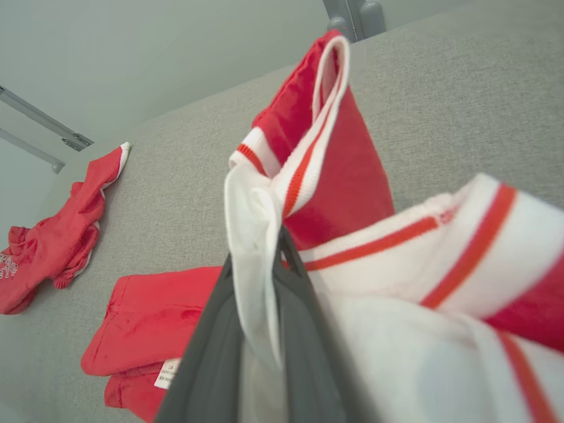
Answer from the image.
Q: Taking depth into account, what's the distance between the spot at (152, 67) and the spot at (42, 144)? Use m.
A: 0.574 meters
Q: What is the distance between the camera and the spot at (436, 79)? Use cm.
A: 27.7 centimeters
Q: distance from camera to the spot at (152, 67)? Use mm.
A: 726 millimeters
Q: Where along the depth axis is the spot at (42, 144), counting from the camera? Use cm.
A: 93.6 centimeters
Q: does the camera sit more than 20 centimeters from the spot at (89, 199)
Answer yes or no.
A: yes
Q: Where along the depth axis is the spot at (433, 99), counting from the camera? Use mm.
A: 268 millimeters
